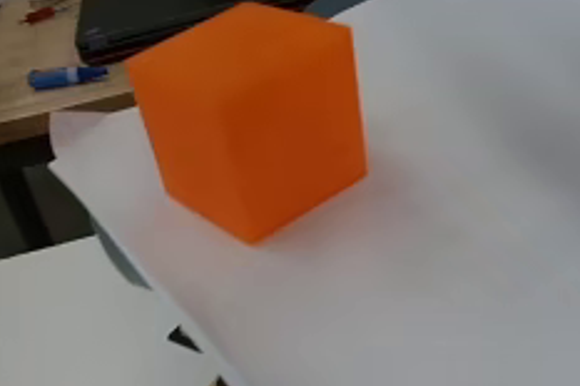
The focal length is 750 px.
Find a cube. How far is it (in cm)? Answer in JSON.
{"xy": [247, 110], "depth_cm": 16.7}
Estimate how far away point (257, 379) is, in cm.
15.3
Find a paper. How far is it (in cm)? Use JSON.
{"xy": [394, 362], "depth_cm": 15.0}
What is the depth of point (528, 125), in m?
0.198
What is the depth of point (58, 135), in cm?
24.6
